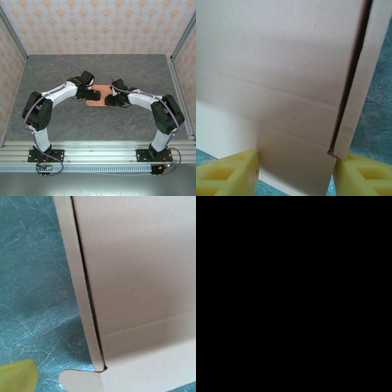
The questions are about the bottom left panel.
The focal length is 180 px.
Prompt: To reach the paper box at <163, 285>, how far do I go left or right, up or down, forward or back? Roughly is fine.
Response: right: 28 mm; up: 35 mm; forward: 35 mm

